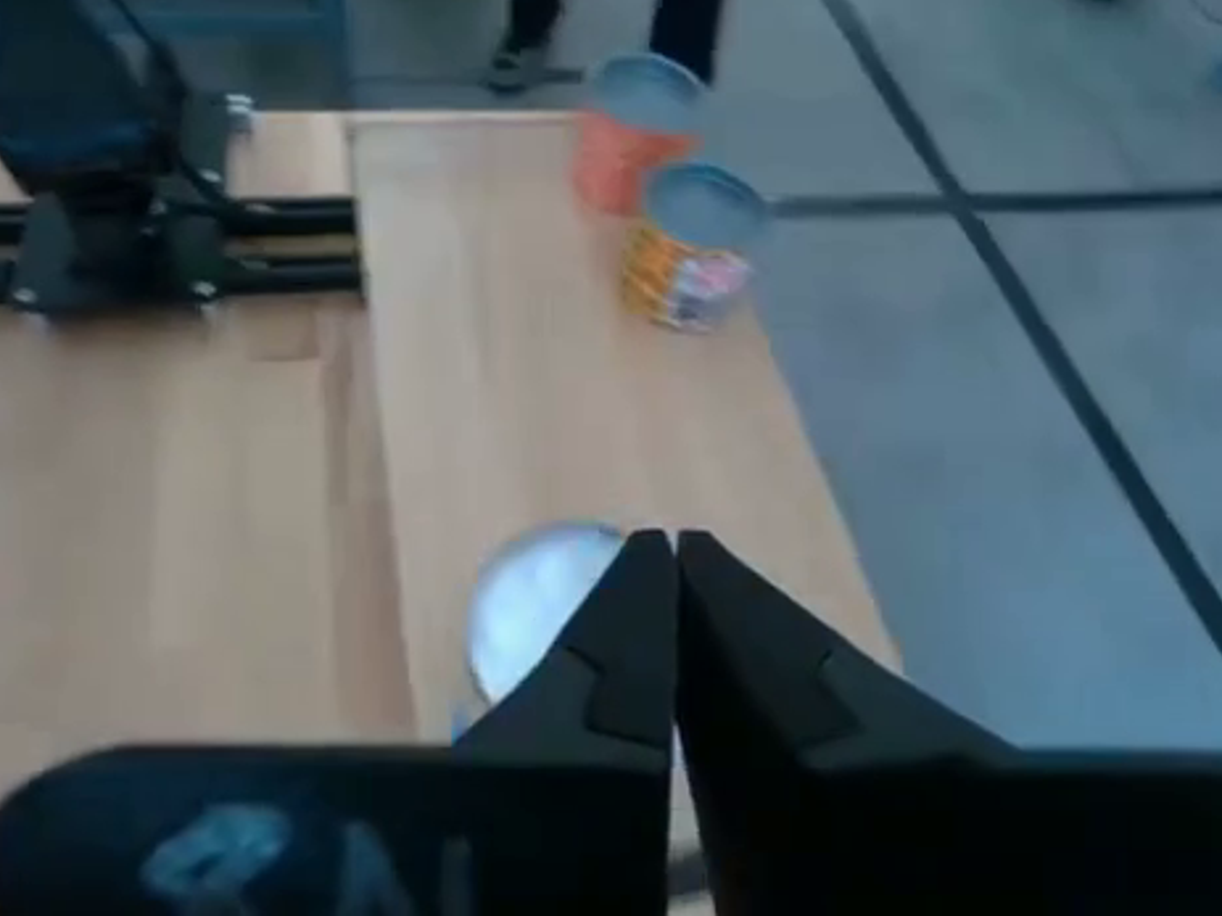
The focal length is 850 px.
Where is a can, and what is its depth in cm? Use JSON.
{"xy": [645, 88], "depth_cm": 44.1}
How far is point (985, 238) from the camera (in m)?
2.108
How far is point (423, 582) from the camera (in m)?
0.337
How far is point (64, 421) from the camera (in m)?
0.512
